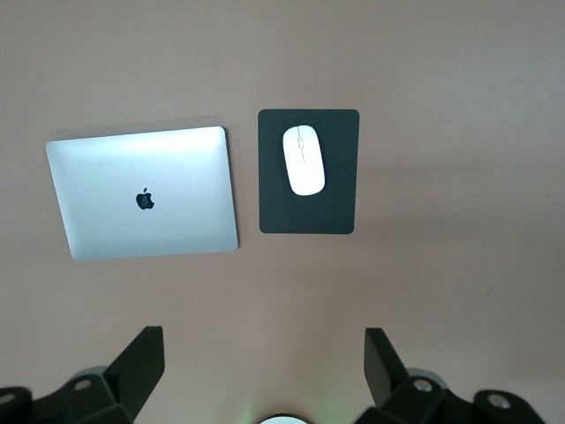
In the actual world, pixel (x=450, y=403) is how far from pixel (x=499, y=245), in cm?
59.4cm or so.

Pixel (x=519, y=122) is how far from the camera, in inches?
Roughly 21.7in.

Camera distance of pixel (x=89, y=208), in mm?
It's roughly 591mm from the lens.

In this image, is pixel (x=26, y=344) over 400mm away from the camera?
Yes.

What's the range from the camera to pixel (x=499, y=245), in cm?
The depth is 59.8cm.

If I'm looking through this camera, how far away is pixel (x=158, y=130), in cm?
Roughly 56.4cm from the viewpoint.

